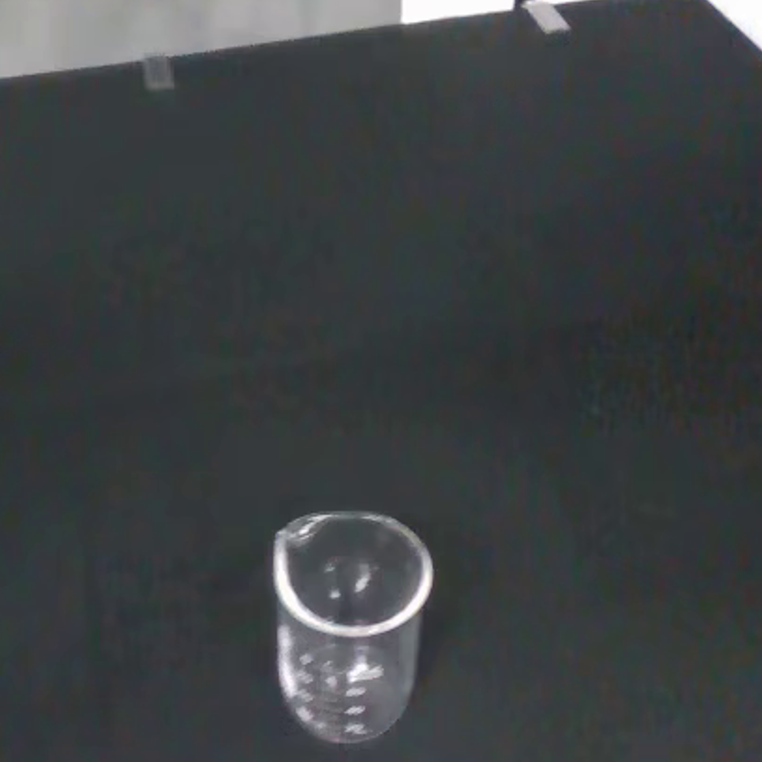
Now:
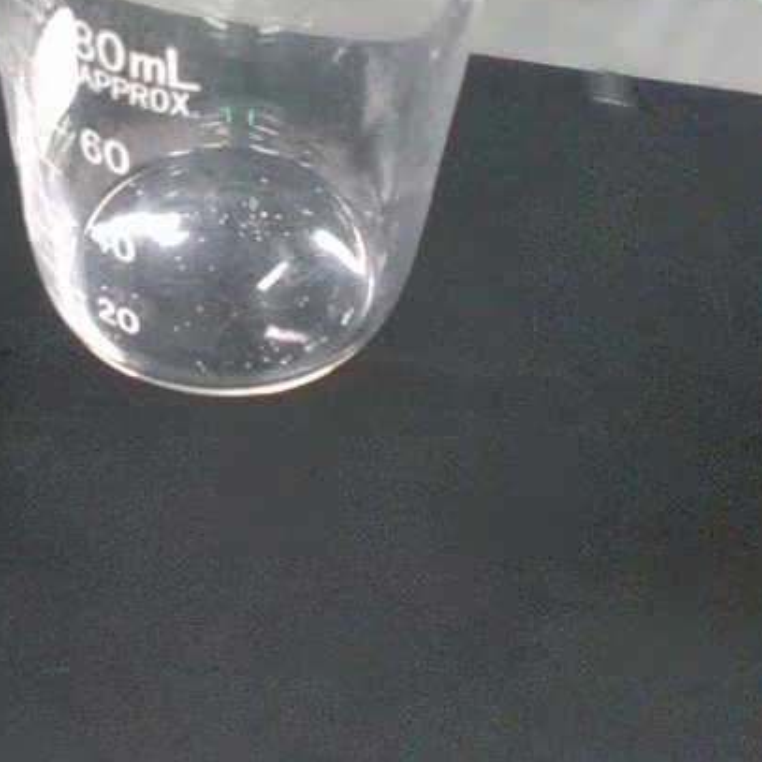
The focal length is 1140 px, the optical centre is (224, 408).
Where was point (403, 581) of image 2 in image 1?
out of view
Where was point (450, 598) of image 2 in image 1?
[28, 653]
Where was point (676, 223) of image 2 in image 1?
[215, 189]
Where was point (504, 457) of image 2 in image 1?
[70, 481]
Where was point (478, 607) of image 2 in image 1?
[59, 652]
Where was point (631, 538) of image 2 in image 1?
[211, 519]
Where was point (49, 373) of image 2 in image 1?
out of view
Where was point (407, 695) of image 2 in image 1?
out of view
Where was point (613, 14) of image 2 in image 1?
[160, 5]
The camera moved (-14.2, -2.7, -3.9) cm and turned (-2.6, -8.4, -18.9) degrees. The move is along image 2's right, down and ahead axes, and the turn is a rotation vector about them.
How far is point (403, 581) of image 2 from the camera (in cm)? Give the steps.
Match in image 1: out of view, so can't triangulate
Depth ≈ 53.3 cm
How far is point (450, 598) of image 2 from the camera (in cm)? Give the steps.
Match in image 1: (28, 653)
Lens distortion: small
Without the rotation = (28, 653) rotated by (2.6, 8.4, 18.9) degrees = (137, 549)
Shift in x = 137 − 450 = -313 px
Pixels from centre = 137 − 224 = -87 px
Depth = (focal length × move right − pixels from centre × move ahead) ÷ shift = (1140 × (-14.2) − (-87) × (-3.9)) ÷ (-313) = (-16188 − 339.3) ÷ (-313) = -16527.3 ÷ (-313) = 52.8 cm
